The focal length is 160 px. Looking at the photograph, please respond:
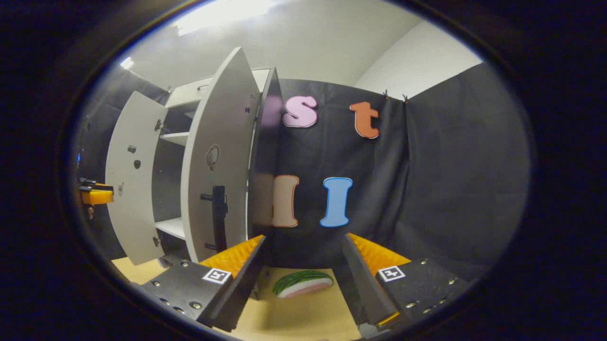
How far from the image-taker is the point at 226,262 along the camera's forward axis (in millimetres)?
85

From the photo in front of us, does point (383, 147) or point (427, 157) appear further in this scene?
point (383, 147)

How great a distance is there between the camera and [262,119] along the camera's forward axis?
1.431 ft

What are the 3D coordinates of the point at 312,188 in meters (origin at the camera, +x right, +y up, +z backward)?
(0.042, -0.082, -0.771)

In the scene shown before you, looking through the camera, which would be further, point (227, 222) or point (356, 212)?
point (356, 212)

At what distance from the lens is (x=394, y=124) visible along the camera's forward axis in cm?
79.6

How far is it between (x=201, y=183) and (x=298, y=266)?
0.831m

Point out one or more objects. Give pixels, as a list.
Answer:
- wooden table [303,313]

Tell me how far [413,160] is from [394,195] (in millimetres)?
261

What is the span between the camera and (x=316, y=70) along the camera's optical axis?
1.605 m

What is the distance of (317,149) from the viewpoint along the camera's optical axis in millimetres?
778

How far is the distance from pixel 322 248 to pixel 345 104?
3.175 feet

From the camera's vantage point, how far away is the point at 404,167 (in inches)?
30.44

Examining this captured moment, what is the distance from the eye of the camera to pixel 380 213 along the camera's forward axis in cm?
76.6

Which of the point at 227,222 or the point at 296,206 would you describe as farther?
the point at 296,206

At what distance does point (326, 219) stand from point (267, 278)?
484 millimetres

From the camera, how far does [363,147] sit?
792 millimetres

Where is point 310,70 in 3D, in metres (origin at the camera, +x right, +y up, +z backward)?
(0.086, 1.602, -1.612)
